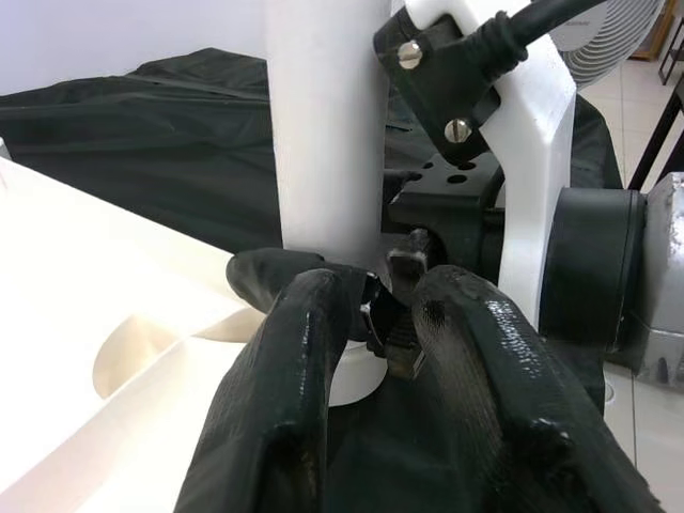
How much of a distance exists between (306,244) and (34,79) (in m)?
0.460

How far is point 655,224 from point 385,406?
0.138m

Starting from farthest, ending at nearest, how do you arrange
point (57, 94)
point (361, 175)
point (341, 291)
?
point (57, 94), point (361, 175), point (341, 291)

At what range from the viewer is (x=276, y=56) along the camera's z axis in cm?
12.7

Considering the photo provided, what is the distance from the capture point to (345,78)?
124mm

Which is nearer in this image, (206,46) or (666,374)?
(666,374)

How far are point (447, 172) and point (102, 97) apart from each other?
476 mm

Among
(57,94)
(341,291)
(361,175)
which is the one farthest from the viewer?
(57,94)

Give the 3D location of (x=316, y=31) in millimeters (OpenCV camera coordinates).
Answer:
(-8, -61, 118)

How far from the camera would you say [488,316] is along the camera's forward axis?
6.9 cm

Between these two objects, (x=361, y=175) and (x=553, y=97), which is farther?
(x=361, y=175)

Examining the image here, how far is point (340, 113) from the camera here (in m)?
0.130

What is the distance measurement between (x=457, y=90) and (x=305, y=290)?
0.055 meters

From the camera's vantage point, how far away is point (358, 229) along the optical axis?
0.150 metres

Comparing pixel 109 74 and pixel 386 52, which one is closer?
pixel 386 52

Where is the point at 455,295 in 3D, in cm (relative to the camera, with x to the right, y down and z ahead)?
(2.0, 0.7, 7.8)

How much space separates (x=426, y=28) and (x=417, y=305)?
0.200ft

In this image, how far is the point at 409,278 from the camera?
124mm

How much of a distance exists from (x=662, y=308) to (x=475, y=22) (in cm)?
7.5

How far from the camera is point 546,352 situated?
0.216 feet

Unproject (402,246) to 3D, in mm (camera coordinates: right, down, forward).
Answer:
(16, -3, 125)

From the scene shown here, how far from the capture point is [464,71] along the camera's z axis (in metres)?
0.091

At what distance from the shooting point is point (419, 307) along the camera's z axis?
0.094 meters
